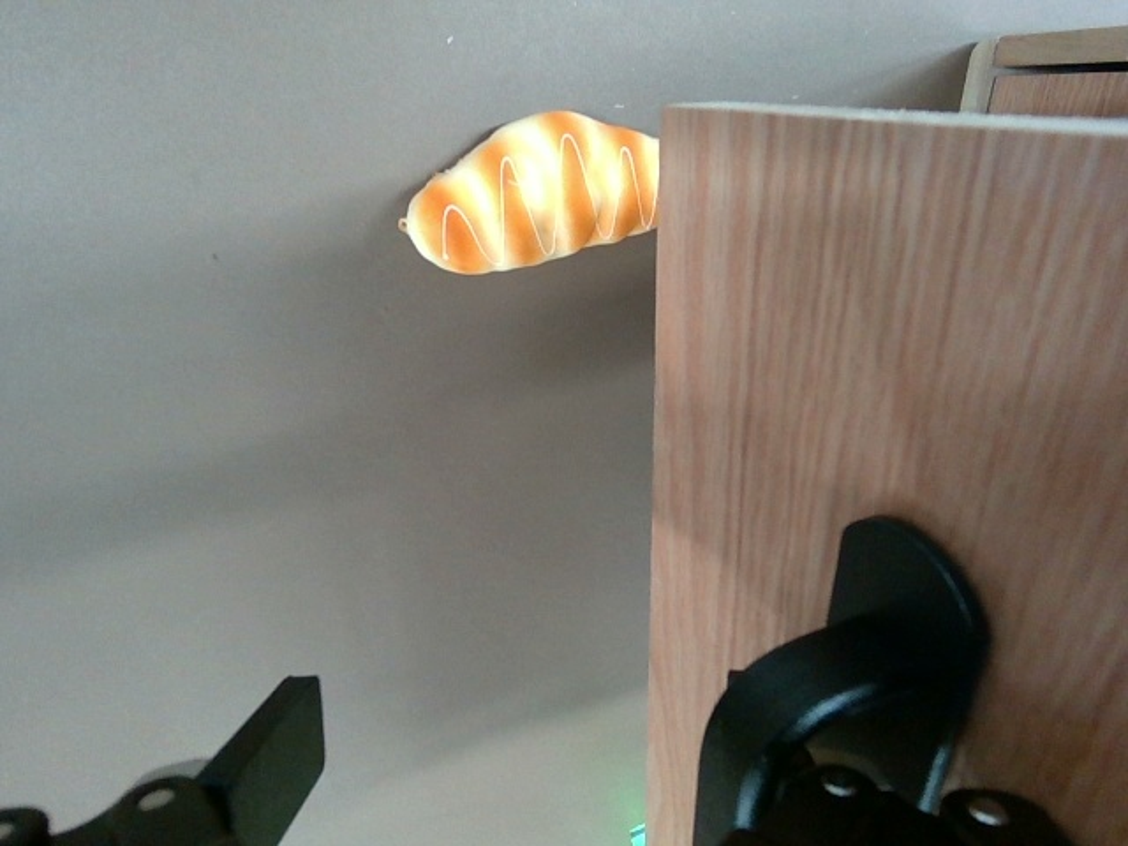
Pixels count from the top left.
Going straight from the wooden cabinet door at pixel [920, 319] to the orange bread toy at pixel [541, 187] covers 208 mm.
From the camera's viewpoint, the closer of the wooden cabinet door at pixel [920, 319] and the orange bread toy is the wooden cabinet door.
